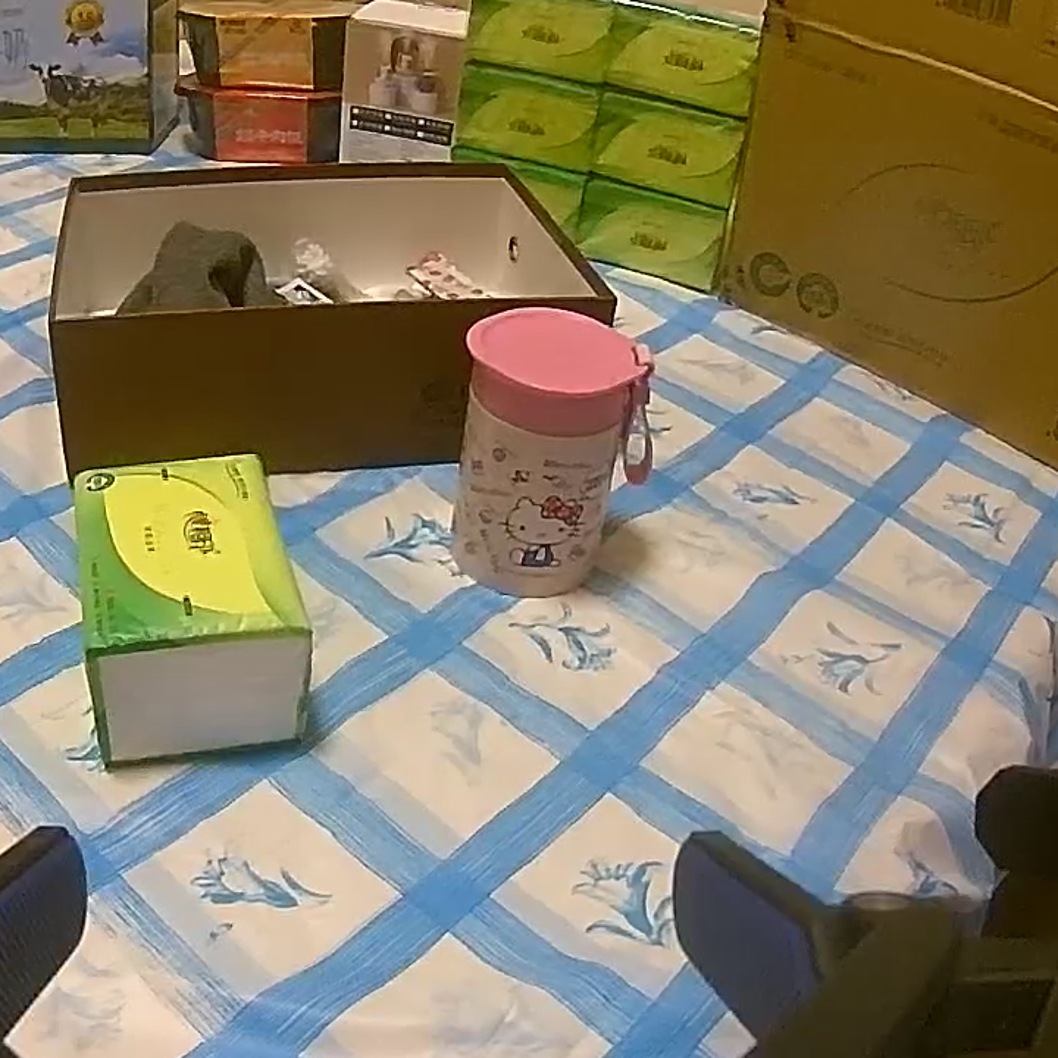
Would a photo of the green tissue pack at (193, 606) taken from the same distance as one of the large cardboard box at (1001, 121) show it smaller? -> yes
Claim one: the pink Hello Kitty cup sits left of the green tissue pack. Claim two: the pink Hello Kitty cup sits right of the green tissue pack. Which claim is false, the first claim or the second claim? -> the first claim
After mirroring the image horizontally, which of the two has the smaller x coordinate, the green tissue pack or the pink Hello Kitty cup? -> the pink Hello Kitty cup
Should I tell someone to clear more table space for the large cardboard box at (1001, 121) than for the green tissue pack? -> yes
If the photo were a map with north at the top, would the green tissue pack be south of the pink Hello Kitty cup? -> yes
